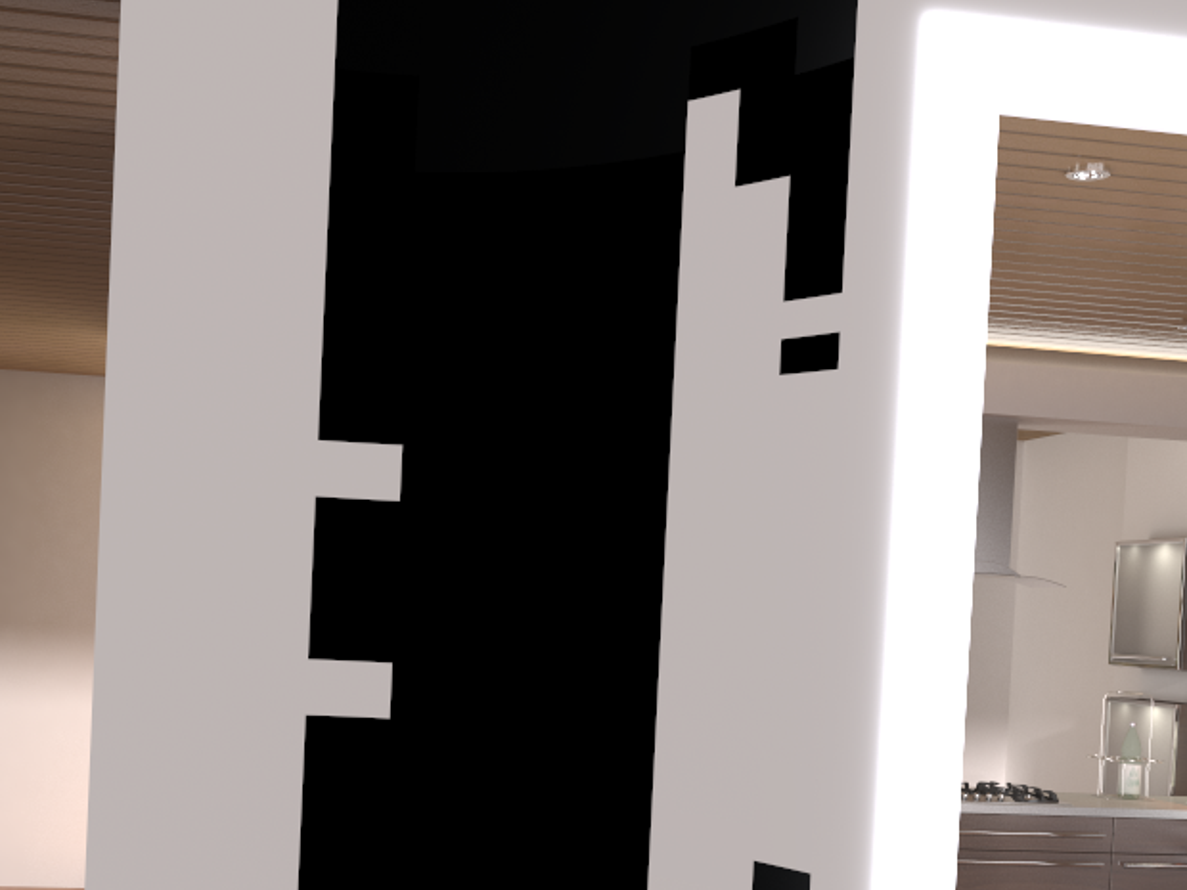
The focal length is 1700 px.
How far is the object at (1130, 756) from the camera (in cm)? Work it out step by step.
Edges: (1130, 723), (1130, 797)
Actual size ≈ 31.3 cm
Size in the image = 797 - 723 = 74 px
Distance = focal length × actual size / size in the image = 1700 × 31.3 / 74 = 719.1 cm
